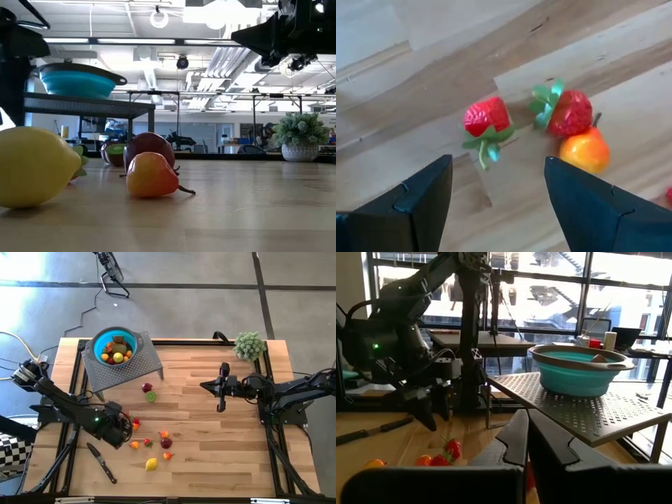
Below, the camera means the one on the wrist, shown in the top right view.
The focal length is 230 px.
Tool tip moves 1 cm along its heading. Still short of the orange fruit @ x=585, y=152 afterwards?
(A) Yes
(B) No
(A) Yes

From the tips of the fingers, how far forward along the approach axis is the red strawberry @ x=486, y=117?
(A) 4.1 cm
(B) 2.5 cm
(A) 4.1 cm

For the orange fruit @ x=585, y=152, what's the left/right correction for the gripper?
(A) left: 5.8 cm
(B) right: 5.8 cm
(B) right: 5.8 cm

